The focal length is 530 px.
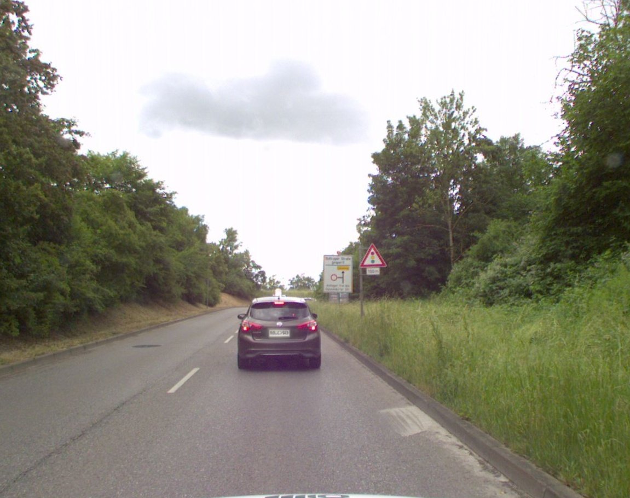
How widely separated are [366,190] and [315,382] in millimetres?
31126

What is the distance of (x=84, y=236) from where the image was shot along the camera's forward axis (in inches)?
759

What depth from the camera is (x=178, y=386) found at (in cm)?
875

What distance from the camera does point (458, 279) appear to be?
2841cm

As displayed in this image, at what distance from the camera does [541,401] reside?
455 centimetres

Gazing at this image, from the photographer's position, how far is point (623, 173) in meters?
17.6

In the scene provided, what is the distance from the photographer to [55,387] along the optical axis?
28.5ft

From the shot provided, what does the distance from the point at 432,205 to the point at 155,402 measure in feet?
113

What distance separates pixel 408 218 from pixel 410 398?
1162 inches

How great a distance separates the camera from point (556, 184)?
1961 cm

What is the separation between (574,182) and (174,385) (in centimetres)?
1540

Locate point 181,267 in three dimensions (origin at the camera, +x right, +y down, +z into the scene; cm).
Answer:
(-922, 137, 3609)

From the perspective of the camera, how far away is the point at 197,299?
158 feet

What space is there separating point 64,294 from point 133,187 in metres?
15.6

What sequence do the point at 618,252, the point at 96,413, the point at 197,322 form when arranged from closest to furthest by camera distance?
the point at 96,413 → the point at 618,252 → the point at 197,322

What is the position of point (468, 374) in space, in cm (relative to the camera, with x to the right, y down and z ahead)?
(198, 162, 686)

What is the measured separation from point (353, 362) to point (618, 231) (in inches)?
475

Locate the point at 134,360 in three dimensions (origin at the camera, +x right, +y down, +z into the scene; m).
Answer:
(-4.31, 2.62, 12.27)

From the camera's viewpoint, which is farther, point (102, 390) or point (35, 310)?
point (35, 310)

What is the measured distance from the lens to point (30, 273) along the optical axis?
51.1 feet

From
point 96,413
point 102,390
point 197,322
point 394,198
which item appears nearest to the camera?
point 96,413

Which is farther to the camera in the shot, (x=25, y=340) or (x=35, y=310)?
(x=35, y=310)

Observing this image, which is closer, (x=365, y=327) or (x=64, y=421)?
(x=64, y=421)
